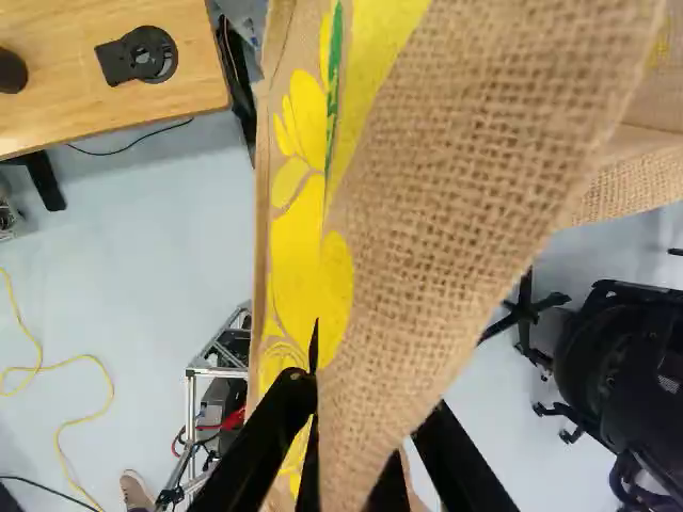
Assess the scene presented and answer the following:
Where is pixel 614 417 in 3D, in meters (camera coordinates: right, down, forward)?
(0.783, 0.452, 0.725)

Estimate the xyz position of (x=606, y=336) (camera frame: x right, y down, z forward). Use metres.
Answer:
(0.836, 0.232, 0.811)

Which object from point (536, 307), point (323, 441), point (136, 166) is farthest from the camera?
point (536, 307)

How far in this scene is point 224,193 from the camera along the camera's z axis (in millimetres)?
1123

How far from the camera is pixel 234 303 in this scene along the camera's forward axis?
123.9 centimetres

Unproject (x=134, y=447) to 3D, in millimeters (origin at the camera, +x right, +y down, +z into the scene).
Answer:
(-1182, 994, 1348)

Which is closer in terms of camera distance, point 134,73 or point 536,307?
point 134,73

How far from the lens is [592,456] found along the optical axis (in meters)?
1.86

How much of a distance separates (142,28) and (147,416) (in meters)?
1.67

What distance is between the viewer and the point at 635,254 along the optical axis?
1.51 m

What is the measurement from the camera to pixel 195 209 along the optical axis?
1122 mm

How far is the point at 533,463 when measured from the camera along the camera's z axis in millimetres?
1785

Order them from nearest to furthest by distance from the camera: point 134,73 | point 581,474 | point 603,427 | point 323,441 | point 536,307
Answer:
point 323,441 < point 134,73 < point 603,427 < point 536,307 < point 581,474

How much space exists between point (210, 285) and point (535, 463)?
2.47m

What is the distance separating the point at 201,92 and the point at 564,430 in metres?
2.65

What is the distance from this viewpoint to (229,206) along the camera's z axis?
1.14 meters

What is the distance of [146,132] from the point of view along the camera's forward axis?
102.7cm

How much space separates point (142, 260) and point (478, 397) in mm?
2006

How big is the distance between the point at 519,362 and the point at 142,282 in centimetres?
212.4

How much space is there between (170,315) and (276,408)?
4.588 feet

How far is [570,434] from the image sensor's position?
1.74 metres

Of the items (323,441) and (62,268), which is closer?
(323,441)
